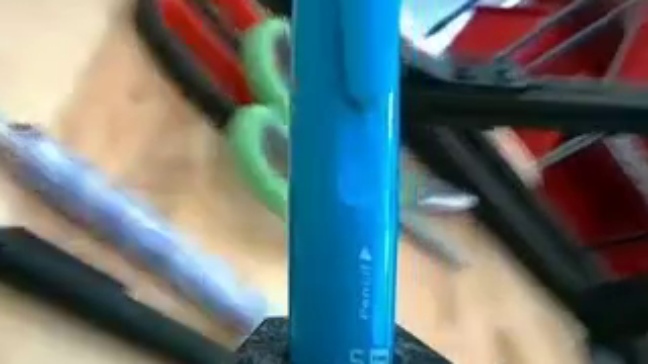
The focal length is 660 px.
**Question:** Distance of the spot at (90,310) from the lens (cm)?
**Answer:** 13.4

**Question:** Give the depth of the spot at (201,63) relative to the camera. Answer in cm.
**Answer:** 21.4

**Question:** Which is the closer of the two, the spot at (47,211) or the spot at (108,170)?
**Answer:** spot at (47,211)

**Question:** whats closer to the camera the spot at (470,286) or the spot at (65,298)
**Answer:** spot at (65,298)

**Question:** Could you estimate how far the spot at (381,25) is from the camera (cm)?
**Answer:** 8.1

**Question:** Distance, the spot at (90,310) to the spot at (47,211) (cm)?
**Answer:** 2.4

**Question:** Find the distance between the spot at (65,298) and the spot at (108,170). Answer in cm.
**Answer:** 4.1

